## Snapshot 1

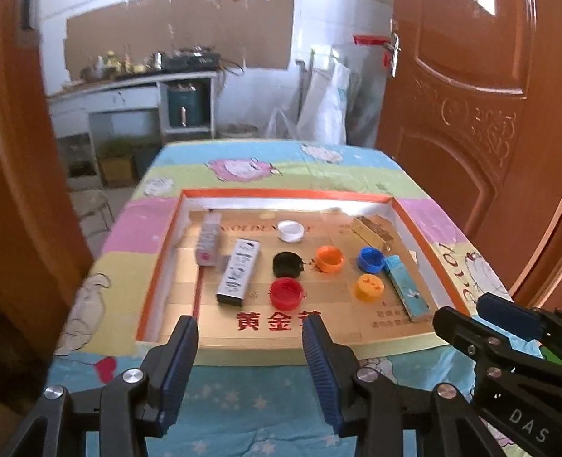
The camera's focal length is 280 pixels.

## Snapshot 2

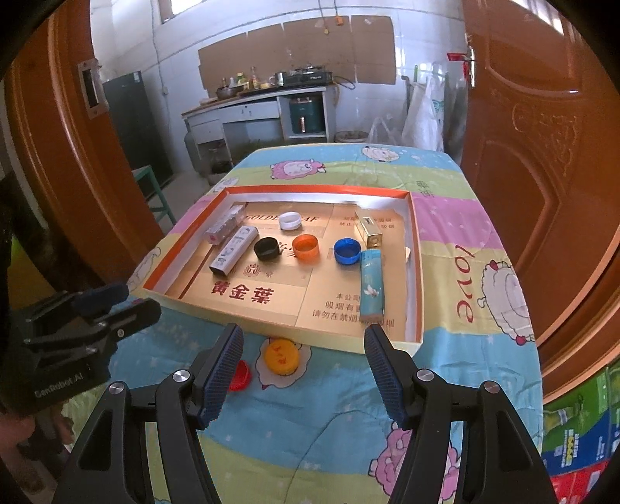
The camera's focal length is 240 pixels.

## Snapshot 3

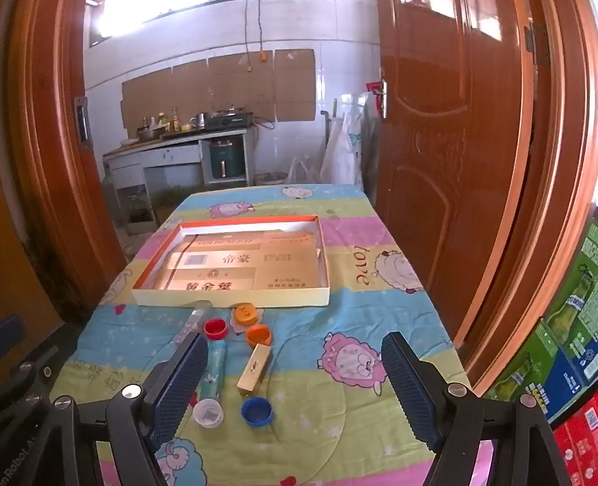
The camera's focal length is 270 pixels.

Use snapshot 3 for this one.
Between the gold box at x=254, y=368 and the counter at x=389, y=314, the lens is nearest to the gold box.
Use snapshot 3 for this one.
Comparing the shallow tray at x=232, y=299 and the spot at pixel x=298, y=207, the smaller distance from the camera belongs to the shallow tray at x=232, y=299.
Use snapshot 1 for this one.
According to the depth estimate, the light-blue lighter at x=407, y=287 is 10 inches from the camera.
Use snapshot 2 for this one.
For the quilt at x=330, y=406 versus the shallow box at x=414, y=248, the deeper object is the shallow box.
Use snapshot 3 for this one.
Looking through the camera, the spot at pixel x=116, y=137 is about 80 inches away.
